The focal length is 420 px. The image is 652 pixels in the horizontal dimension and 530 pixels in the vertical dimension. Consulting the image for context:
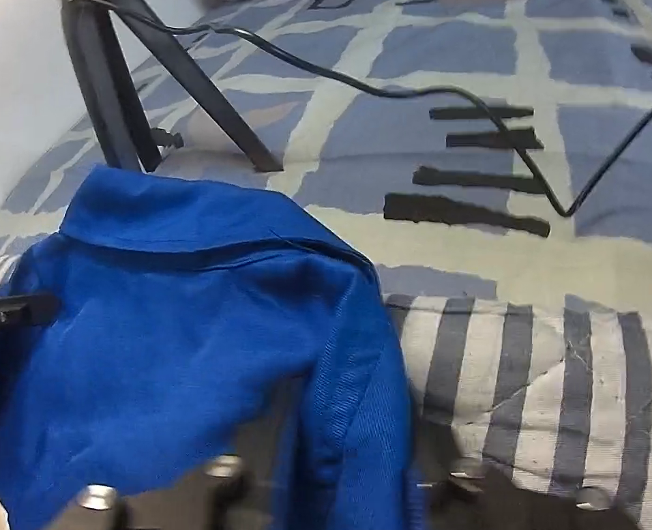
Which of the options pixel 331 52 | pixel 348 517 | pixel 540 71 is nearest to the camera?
pixel 348 517

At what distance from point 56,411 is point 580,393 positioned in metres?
0.22

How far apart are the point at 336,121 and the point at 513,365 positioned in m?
0.21

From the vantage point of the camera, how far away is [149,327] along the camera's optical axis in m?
0.16

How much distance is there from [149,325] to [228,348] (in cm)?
4.6

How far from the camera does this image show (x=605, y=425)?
0.11 m

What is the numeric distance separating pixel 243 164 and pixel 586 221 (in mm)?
212

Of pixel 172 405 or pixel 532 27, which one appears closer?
pixel 172 405

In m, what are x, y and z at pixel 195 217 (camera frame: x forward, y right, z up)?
(0.170, -0.055, 0.020)

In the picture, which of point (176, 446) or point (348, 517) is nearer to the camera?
point (348, 517)

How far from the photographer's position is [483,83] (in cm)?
26.5

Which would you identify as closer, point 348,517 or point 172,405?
point 348,517

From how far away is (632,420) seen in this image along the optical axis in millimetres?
106

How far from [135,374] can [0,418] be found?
0.353ft

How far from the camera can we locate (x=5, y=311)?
0.16 metres

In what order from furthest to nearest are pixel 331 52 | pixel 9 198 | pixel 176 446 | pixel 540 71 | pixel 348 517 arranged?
pixel 9 198, pixel 331 52, pixel 540 71, pixel 176 446, pixel 348 517

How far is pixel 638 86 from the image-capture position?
8.67 inches

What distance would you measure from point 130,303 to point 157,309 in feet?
0.06

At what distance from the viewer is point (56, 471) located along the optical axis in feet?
0.46

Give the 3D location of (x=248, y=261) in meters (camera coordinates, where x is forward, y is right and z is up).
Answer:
(0.153, -0.029, 0.001)

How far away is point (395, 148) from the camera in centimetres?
24.1

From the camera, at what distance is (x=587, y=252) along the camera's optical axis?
15.9cm

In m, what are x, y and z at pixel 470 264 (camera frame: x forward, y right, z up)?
(0.174, 0.063, 0.000)
